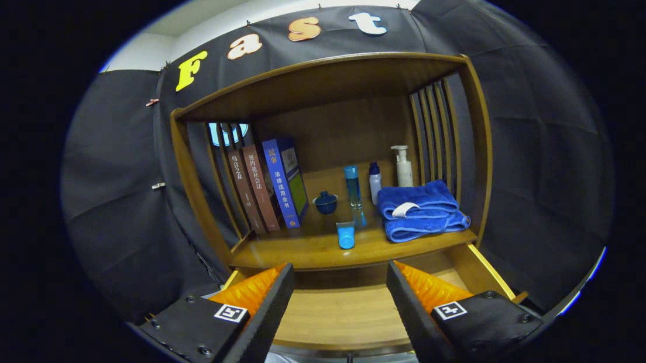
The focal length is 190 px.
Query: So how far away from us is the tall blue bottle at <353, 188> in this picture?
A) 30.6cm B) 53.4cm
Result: B
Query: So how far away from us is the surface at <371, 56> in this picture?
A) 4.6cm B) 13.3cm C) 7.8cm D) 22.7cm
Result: D
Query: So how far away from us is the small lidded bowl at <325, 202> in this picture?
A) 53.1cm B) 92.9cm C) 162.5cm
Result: A
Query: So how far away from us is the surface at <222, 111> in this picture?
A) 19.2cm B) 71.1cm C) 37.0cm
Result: C
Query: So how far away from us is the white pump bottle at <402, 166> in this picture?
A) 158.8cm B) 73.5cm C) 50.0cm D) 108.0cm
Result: C
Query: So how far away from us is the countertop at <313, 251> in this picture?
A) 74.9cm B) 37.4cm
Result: B
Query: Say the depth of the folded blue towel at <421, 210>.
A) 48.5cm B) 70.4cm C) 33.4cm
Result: C
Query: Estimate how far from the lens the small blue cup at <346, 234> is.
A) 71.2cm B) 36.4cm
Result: B
